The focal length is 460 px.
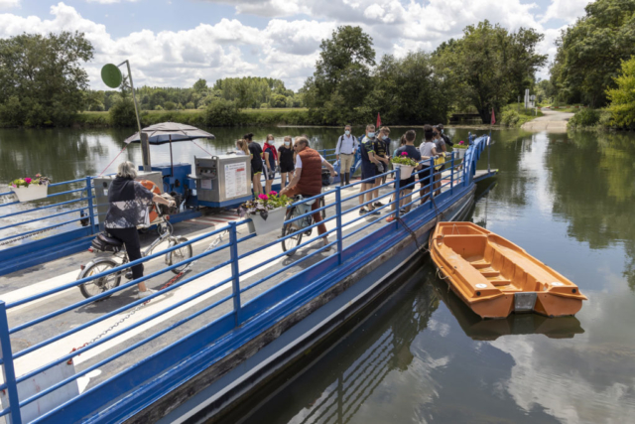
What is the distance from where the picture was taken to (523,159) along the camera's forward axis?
27.5 meters

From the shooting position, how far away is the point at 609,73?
48.7 metres

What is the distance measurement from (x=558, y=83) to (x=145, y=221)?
6803cm

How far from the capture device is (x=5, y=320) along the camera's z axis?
2.81 meters

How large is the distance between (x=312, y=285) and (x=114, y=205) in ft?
8.38

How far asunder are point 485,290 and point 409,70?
60442 mm

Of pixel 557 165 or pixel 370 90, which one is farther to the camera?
pixel 370 90

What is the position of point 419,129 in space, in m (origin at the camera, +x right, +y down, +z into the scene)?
(12.76, -10.33, 57.66)

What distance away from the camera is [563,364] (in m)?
6.22

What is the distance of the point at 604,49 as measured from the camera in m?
47.8

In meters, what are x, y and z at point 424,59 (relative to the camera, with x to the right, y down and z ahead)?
(14.65, -20.99, 63.12)

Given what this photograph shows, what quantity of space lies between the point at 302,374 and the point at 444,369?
6.30 feet

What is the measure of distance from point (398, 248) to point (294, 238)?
206cm

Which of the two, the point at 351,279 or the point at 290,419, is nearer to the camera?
the point at 290,419

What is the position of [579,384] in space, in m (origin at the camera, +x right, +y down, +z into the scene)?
(3.28, 2.16, 5.74)

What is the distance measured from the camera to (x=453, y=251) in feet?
29.7

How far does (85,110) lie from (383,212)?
8293 cm

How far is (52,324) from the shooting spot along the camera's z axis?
4.82m

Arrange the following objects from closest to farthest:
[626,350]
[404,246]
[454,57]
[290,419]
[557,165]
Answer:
[290,419], [626,350], [404,246], [557,165], [454,57]

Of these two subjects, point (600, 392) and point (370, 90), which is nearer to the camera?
point (600, 392)

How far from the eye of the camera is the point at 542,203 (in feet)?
52.2

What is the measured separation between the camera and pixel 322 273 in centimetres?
626

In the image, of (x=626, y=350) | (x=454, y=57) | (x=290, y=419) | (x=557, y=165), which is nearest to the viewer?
(x=290, y=419)
